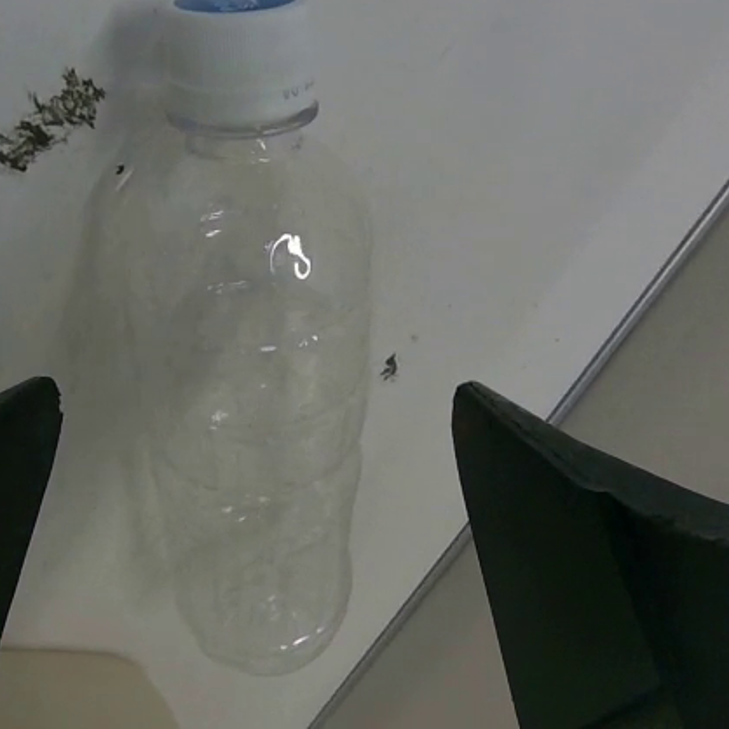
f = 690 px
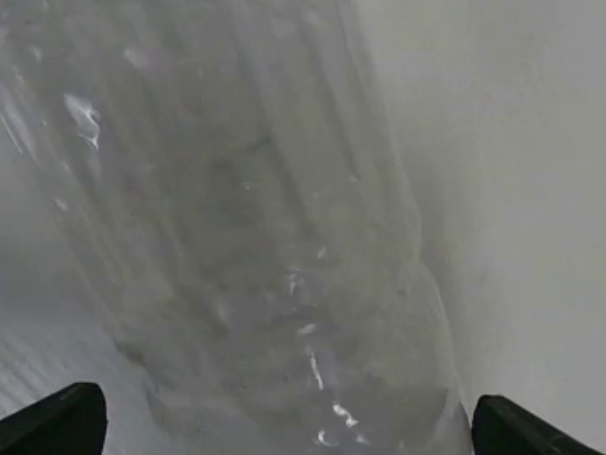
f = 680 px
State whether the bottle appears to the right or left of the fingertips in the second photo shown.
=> left
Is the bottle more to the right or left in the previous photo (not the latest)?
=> left
